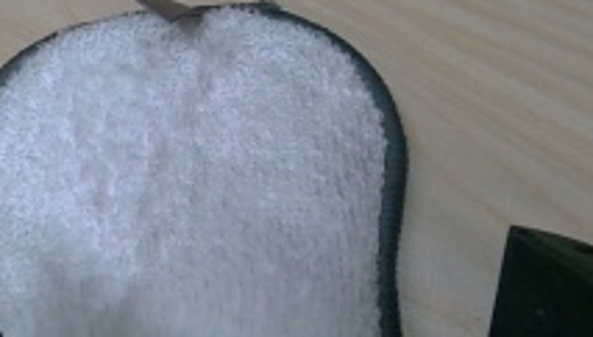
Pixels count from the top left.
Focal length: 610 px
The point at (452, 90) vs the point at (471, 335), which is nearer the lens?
point at (471, 335)
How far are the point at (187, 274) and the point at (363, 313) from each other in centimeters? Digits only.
3.8
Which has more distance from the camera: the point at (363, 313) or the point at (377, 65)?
point at (377, 65)
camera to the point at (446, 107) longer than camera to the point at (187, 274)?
Yes.
